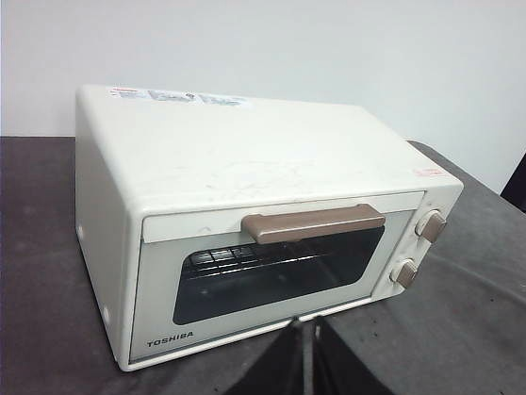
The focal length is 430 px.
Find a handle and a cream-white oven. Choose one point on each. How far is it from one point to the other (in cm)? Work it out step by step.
Handle: pixel (300, 225), depth ≈ 34.1 cm
Cream-white oven: pixel (236, 216), depth ≈ 33.0 cm
Difference in the image plane ≈ 5.0 cm
Depth difference = 34.1 - 33.0 = 1.1 cm
Straight-line distance = √(difference in the image plane² + depth difference²) = √(5.0² + 1.1²) = 5.1 cm
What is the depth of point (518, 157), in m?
1.61
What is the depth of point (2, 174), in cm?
59.4
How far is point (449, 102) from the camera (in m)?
1.18
